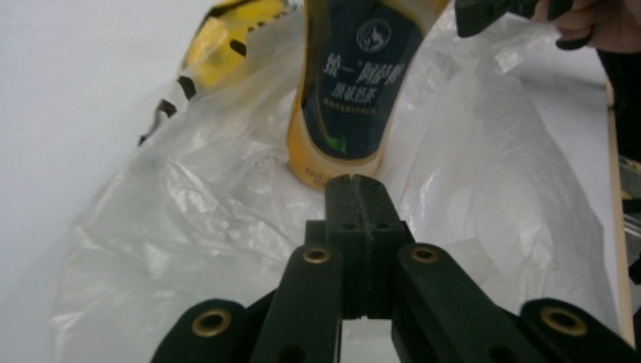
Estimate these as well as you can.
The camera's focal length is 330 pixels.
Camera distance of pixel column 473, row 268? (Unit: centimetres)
18.6 cm
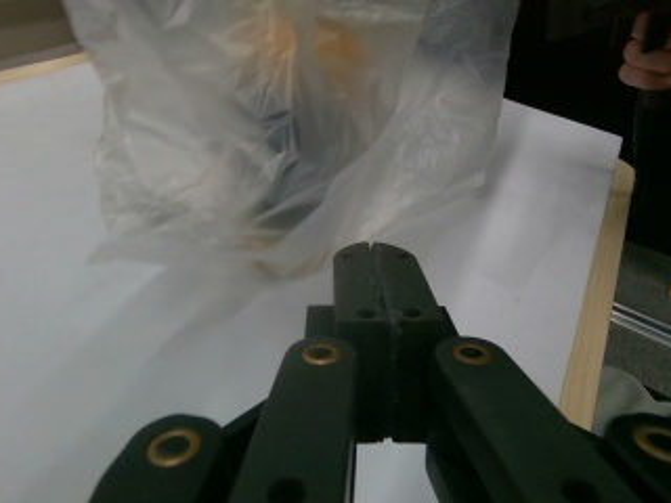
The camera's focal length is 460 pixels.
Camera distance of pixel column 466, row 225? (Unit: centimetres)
34.8 cm
